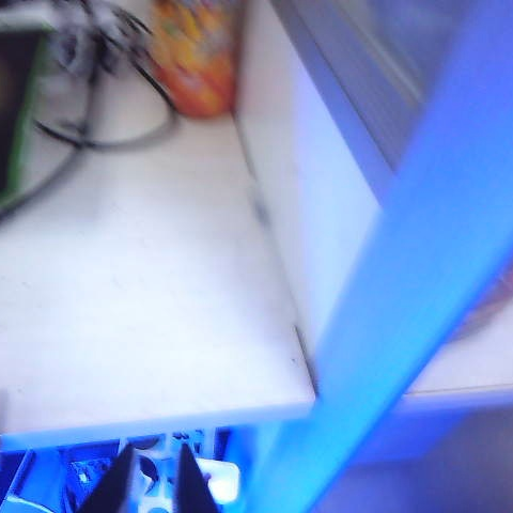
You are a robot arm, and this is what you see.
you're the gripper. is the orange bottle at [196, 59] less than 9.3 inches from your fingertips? nope
